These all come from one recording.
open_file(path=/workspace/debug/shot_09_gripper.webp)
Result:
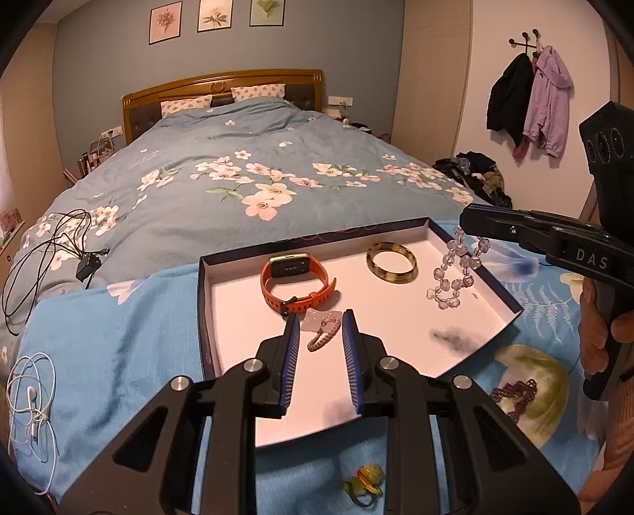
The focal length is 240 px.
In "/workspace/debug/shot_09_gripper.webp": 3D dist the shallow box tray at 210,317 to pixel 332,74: 238 cm
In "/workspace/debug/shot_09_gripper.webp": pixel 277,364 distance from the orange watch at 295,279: 17 cm
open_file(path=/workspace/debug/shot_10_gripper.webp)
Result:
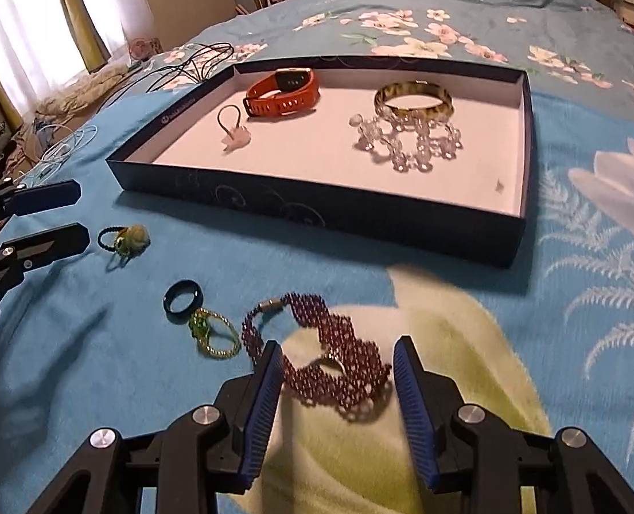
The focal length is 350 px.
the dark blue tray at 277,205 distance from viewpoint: 19 cm
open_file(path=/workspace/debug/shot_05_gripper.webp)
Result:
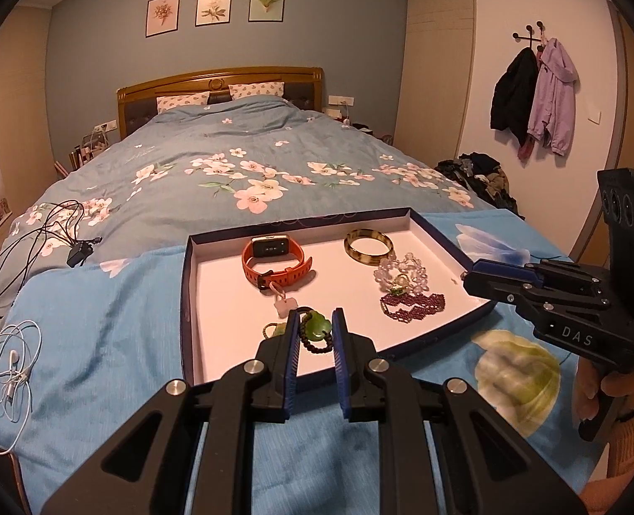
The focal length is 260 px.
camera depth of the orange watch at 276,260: 29 cm
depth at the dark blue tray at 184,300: 20 cm
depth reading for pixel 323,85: 194 cm
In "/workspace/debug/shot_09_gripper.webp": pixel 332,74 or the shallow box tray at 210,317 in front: The shallow box tray at 210,317
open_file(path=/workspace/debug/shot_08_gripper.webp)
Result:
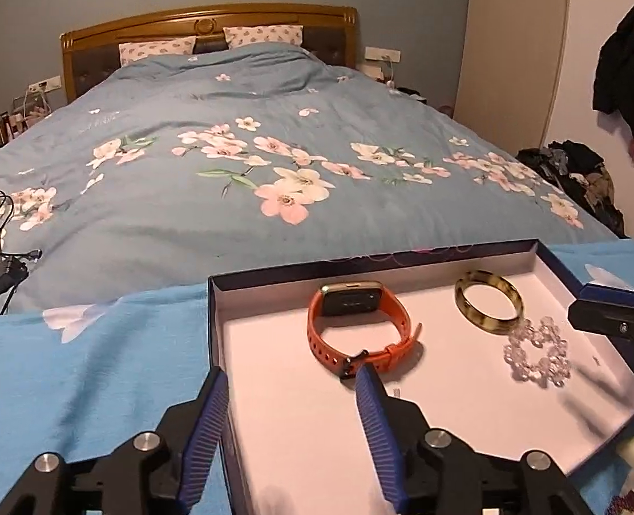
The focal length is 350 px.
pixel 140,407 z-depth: 17 cm
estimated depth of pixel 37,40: 135 cm
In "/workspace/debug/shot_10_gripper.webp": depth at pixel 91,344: 17 cm
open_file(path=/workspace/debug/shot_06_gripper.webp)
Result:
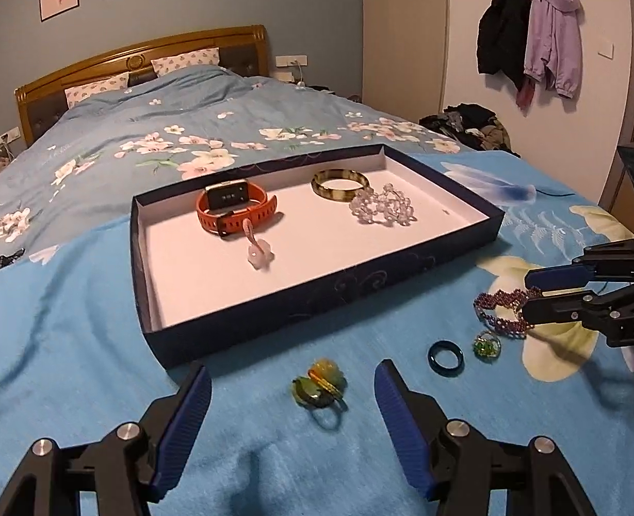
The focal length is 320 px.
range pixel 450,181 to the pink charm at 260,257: 21 cm
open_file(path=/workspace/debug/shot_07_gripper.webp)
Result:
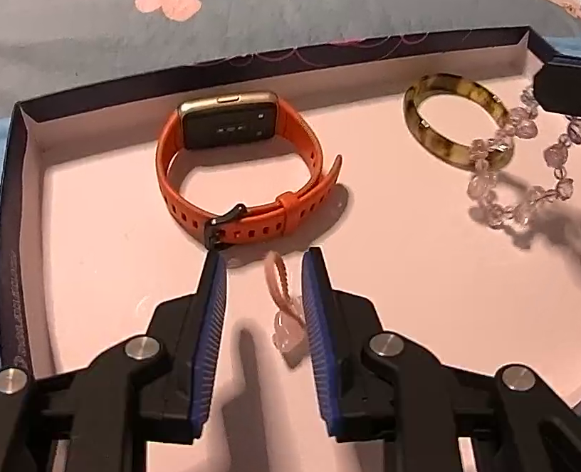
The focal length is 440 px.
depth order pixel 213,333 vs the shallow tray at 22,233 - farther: The shallow tray at 22,233
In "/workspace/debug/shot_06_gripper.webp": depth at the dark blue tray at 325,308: 19 cm
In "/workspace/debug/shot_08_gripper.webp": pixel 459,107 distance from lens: 233 cm
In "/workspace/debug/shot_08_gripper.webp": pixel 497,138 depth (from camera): 202 cm
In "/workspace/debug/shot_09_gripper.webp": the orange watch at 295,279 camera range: 25 cm
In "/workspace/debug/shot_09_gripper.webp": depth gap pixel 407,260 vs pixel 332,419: 14 cm
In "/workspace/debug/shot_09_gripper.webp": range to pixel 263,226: 44 cm
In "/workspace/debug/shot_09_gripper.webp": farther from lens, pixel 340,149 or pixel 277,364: Pixel 340,149
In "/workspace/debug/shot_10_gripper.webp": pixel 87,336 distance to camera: 17 cm
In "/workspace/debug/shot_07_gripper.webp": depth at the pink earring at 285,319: 14 cm
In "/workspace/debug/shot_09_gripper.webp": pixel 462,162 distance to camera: 139 cm
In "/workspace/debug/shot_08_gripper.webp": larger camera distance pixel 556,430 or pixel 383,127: Pixel 383,127
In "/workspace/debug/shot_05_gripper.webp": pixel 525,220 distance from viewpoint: 125 cm
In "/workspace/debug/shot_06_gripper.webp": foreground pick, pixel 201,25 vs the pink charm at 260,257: The pink charm at 260,257
